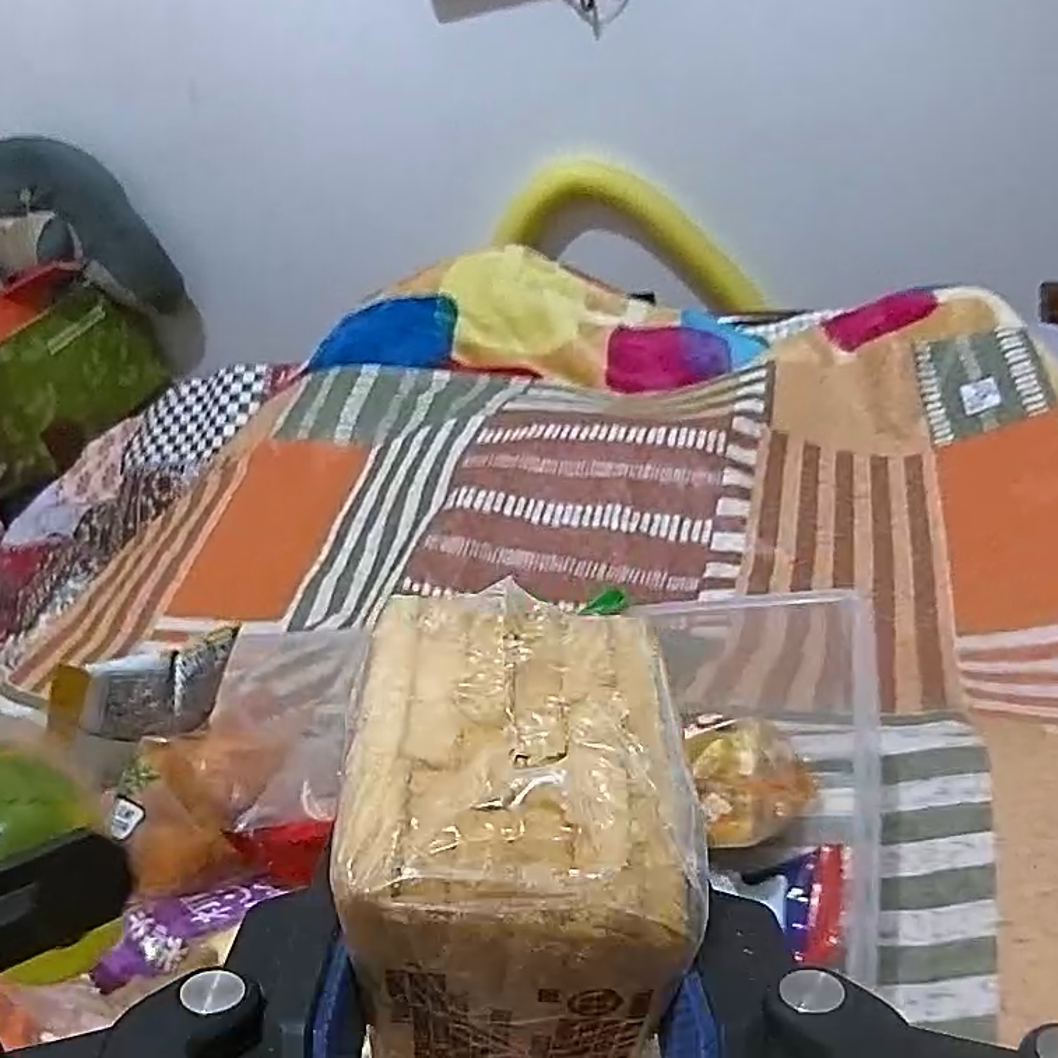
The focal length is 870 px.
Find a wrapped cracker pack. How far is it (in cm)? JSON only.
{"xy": [513, 800], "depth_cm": 8.6}
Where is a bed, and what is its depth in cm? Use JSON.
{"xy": [1016, 520], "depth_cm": 43.6}
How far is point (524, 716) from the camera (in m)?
0.096
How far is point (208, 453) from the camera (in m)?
1.030
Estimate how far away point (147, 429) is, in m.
1.093
